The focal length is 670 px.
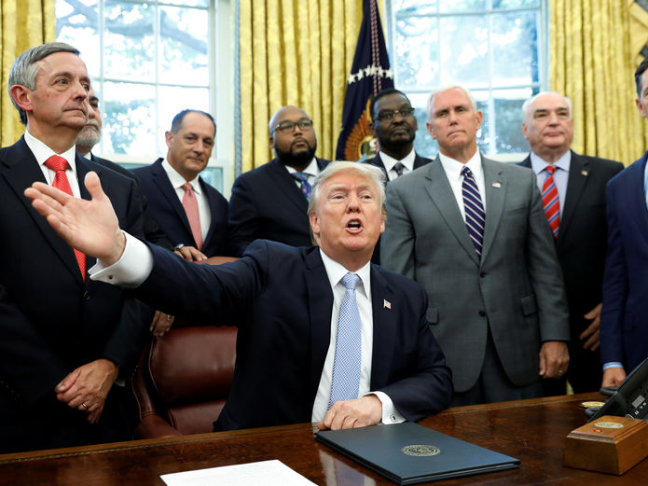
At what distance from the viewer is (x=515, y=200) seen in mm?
2793

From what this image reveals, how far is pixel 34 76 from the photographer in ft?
7.53

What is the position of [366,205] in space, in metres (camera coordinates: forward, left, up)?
(2.15, -0.14, 0.12)

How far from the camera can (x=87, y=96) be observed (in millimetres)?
2331

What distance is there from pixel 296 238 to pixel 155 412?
4.65 ft

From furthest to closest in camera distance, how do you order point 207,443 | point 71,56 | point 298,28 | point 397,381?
1. point 298,28
2. point 71,56
3. point 397,381
4. point 207,443

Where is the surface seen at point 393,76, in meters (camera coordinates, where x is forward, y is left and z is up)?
(5.76, -0.60, 1.43)

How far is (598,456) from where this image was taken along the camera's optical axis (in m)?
1.30

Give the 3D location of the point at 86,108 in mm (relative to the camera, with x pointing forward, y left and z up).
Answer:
(2337, 822, 465)

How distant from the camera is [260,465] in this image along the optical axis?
1.33m

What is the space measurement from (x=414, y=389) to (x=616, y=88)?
4.58 m

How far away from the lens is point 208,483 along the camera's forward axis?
3.97ft

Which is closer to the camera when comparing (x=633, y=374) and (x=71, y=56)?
(x=633, y=374)

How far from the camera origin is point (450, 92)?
121 inches

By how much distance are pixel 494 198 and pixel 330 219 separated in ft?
3.17

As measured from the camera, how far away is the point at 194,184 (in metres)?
3.82

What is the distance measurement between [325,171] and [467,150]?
3.29 feet

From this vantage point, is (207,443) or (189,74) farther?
(189,74)

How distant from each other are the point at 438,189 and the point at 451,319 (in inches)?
21.6

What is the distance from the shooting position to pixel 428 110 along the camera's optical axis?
10.3 ft

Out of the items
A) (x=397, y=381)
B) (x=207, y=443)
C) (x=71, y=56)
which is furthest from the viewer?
(x=71, y=56)

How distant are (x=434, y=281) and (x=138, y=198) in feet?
3.94

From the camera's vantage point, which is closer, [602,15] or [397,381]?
[397,381]
